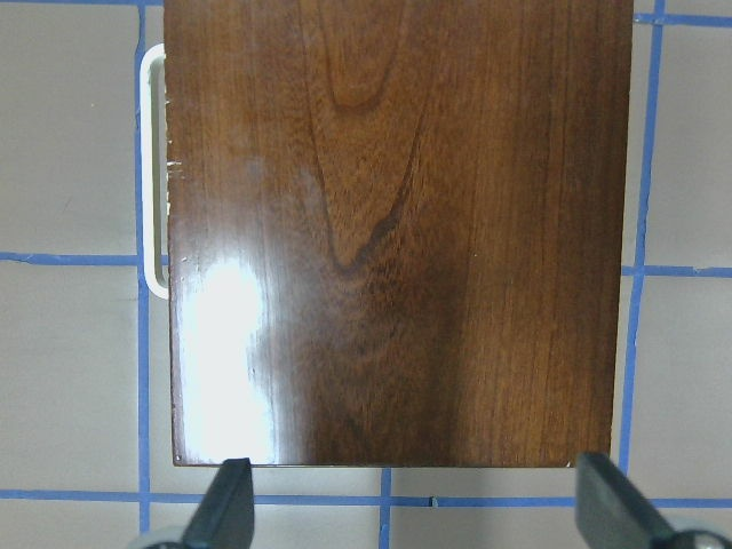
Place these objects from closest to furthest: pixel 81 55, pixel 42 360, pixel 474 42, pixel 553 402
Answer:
1. pixel 474 42
2. pixel 553 402
3. pixel 81 55
4. pixel 42 360

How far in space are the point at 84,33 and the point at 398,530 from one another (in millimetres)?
575

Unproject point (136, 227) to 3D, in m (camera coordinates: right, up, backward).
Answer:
(-0.230, 0.045, -0.515)

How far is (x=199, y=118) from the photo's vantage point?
0.294m

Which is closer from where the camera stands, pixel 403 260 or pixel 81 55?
pixel 403 260

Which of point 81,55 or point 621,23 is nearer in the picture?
point 621,23

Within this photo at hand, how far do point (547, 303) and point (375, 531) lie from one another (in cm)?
36.8

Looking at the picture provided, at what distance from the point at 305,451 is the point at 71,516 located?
0.387 m

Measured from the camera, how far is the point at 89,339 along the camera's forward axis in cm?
52.8

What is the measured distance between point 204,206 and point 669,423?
51.4cm

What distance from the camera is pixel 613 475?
0.127m

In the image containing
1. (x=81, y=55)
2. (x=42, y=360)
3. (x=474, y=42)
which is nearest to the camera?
(x=474, y=42)

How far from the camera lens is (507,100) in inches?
11.70

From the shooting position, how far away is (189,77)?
0.292 meters

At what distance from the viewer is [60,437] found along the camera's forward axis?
53.8cm

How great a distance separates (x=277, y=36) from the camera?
0.953ft

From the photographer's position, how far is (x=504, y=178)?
302mm

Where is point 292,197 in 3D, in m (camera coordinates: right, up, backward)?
(-0.047, 0.043, -0.300)

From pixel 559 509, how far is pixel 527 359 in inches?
13.17

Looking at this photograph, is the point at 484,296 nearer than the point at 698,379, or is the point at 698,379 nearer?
the point at 484,296

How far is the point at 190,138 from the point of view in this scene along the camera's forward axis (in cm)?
29.5

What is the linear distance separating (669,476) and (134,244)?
0.598 m

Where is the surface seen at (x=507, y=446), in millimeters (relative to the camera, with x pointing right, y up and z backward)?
(78, -103, -319)
